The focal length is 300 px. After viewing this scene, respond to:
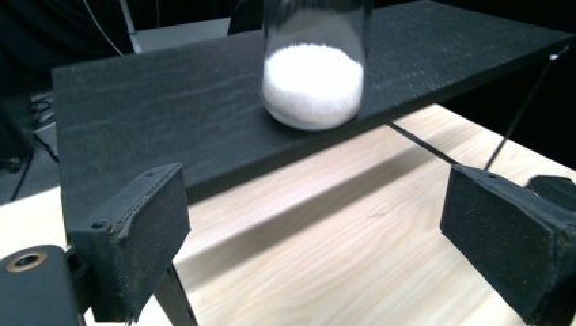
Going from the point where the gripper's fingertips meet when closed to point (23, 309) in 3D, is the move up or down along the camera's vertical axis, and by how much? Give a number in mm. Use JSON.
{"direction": "down", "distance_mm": 16}

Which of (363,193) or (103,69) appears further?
(363,193)

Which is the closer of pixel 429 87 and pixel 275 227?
pixel 429 87

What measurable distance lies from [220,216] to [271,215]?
69 mm

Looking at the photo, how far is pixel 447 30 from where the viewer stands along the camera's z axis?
341mm

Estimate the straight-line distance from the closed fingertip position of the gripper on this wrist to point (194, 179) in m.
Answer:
0.070

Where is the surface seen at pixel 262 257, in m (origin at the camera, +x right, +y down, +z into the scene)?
(-0.031, 0.115, 0.361)

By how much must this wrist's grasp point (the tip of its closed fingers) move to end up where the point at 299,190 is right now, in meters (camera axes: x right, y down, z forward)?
(0.008, 0.034, 0.332)

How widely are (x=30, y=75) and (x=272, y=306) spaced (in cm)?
219.3

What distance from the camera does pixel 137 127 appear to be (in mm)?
188

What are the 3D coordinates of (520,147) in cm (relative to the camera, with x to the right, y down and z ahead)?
(42.3, -2.9, 53.1)

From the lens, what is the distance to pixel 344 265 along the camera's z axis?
0.353 meters

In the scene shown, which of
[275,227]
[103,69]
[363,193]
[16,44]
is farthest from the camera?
[16,44]

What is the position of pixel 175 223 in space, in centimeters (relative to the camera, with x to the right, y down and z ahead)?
(-3.4, 1.8, 8.9)

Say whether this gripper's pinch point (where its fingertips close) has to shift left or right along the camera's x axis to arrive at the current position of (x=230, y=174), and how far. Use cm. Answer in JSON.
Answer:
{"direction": "left", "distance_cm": 4.1}

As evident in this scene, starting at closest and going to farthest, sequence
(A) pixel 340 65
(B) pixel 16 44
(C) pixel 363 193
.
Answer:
(A) pixel 340 65, (C) pixel 363 193, (B) pixel 16 44

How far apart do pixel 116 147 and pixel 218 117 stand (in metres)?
0.063

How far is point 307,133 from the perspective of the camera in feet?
0.599

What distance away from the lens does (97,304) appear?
65mm

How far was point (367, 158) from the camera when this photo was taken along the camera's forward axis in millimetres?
504

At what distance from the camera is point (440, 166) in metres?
0.489

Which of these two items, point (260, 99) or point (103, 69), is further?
point (103, 69)

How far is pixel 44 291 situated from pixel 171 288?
15.6cm

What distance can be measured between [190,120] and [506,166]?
0.524m

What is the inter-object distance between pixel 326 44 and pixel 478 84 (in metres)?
0.190

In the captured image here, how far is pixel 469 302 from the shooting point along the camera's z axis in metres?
0.321

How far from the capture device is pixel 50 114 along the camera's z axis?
173.1cm
